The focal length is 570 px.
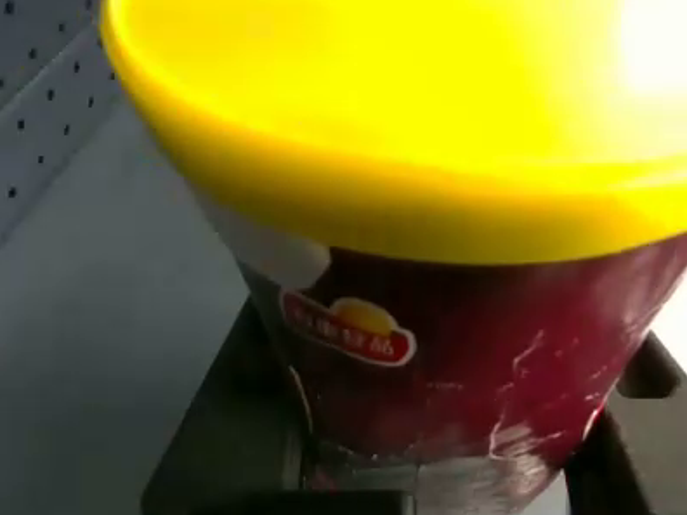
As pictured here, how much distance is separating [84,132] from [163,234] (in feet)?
0.33

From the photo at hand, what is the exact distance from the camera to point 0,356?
0.26 meters

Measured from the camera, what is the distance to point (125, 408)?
24.7cm

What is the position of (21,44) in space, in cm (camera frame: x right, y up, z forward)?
(-16.2, 10.8, 29.8)

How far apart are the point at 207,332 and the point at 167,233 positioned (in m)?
0.07

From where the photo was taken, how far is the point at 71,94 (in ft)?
1.11

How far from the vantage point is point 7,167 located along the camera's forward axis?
0.30 m

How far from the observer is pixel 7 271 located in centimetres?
29.4

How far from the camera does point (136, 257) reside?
0.30 meters

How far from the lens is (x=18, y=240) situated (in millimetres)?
306

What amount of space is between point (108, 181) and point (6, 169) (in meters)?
0.05

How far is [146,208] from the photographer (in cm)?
31.6

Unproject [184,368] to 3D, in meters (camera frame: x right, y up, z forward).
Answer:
(-0.069, -0.049, 0.257)

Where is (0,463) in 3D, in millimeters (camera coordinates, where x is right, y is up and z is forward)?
(-135, -82, 236)

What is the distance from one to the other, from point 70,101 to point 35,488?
0.697 feet

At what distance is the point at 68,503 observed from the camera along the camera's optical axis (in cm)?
22.6
